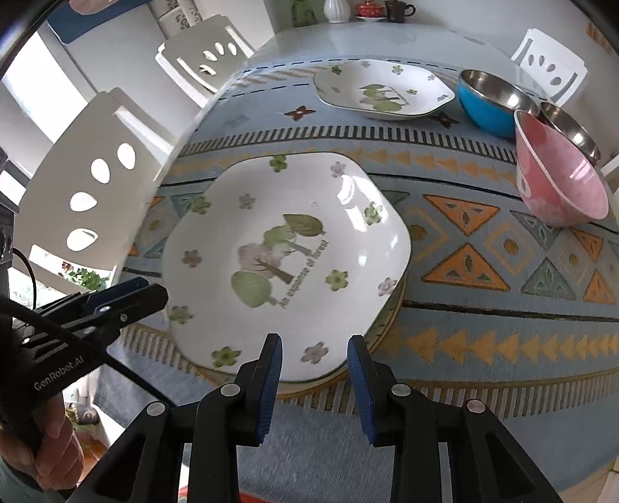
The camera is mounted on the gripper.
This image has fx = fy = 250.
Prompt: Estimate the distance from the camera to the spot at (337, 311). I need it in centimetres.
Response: About 17.2 cm.

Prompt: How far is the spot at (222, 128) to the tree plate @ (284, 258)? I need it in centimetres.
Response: About 27.0 cm.

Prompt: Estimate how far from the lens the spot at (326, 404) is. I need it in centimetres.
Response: About 15.7 cm.

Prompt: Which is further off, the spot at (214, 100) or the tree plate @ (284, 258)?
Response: The spot at (214, 100).

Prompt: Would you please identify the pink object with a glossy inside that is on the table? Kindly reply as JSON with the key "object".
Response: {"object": "bowl"}

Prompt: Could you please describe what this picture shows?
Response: A black gripper reaches towards dishes decorated with trees and flowers on a table with a patterned blue cloth, with bowls to the right and white chairs around it.

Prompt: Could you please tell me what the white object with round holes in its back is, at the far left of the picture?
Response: A white chair

